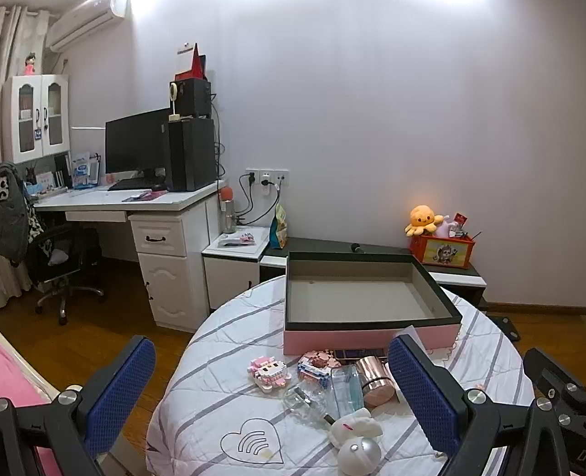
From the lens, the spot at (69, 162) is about 1.8 meters away.
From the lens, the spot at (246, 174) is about 1.6 meters away.
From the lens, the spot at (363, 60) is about 1.3 meters away.
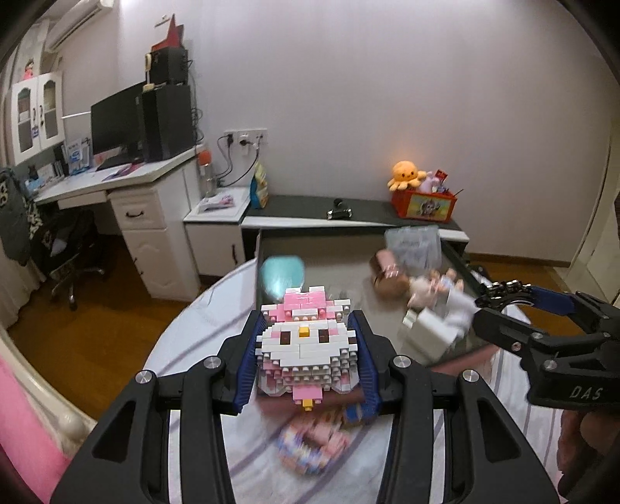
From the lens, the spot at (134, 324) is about 1.0 meters away.
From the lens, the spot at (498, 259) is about 1.6 meters away.
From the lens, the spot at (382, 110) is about 1.1 meters away.
